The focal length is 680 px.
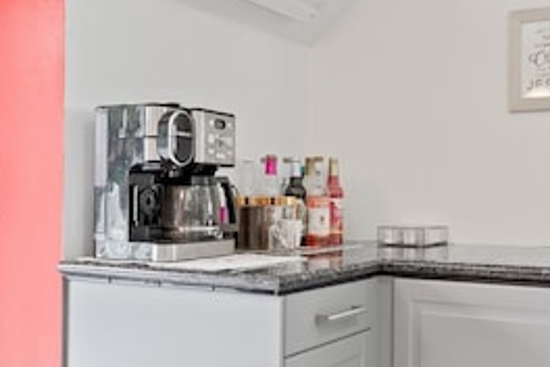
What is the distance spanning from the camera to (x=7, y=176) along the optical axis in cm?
220

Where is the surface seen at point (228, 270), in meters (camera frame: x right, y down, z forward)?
(-0.11, 0.22, 1.75)

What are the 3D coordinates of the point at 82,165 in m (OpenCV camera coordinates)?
(-0.53, -0.05, 2.10)

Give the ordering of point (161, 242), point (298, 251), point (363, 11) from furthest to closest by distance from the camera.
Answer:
point (363, 11) → point (298, 251) → point (161, 242)

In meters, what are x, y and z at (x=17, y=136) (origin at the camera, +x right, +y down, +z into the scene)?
(-0.72, -0.13, 2.17)

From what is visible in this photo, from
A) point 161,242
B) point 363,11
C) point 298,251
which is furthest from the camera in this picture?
point 363,11

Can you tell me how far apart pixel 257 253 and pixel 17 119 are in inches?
31.3

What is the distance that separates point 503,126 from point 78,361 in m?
1.61

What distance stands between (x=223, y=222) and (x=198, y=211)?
0.13 metres

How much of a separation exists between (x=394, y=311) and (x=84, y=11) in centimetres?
123

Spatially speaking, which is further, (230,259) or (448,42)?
(448,42)

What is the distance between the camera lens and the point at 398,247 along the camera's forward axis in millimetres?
2355

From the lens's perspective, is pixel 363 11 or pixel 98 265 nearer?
pixel 98 265

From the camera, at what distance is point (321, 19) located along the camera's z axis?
111 inches

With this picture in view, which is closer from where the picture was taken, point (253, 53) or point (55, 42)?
point (55, 42)

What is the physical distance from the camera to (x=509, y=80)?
2.44 m

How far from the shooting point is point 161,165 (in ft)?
6.29

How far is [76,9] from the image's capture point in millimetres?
2076

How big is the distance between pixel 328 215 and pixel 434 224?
0.45 meters

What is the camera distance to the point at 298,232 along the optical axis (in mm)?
2323

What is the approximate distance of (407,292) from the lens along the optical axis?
1927 mm

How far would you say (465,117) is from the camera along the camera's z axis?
255 cm

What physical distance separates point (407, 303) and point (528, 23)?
46.2 inches
